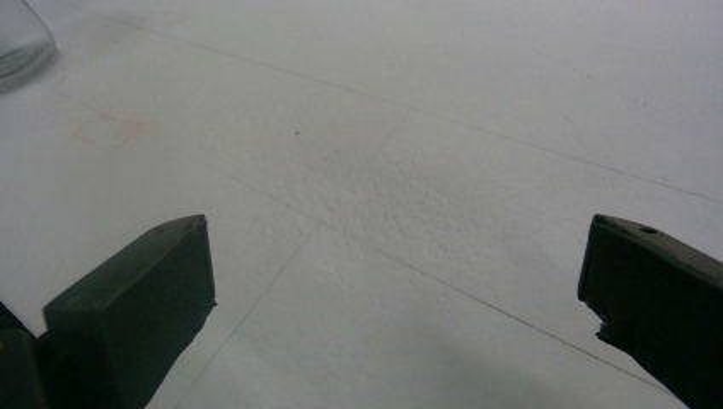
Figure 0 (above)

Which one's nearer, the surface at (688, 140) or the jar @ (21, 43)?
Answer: the surface at (688, 140)
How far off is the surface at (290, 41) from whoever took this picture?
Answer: roughly 288 mm
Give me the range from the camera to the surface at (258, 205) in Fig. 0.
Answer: roughly 195 mm
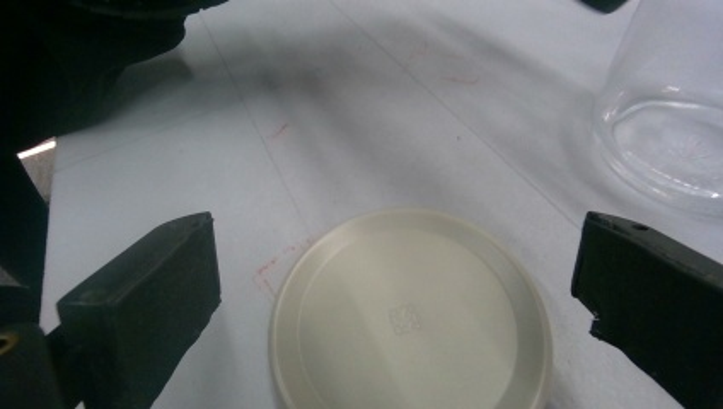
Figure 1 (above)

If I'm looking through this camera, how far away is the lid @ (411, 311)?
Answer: roughly 111 mm
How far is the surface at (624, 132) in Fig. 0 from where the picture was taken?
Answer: roughly 200 mm
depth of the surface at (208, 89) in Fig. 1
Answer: roughly 227 mm
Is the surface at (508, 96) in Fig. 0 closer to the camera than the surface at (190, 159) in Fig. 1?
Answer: no
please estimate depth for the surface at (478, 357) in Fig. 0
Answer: roughly 142 mm
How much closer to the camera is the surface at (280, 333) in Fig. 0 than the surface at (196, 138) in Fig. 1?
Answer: 46 mm
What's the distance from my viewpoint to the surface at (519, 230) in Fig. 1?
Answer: roughly 145 mm
